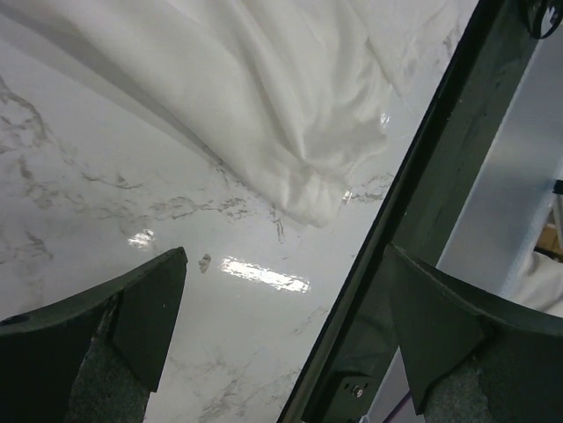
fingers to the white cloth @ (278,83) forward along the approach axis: 64mm
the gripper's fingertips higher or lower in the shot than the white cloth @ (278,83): lower
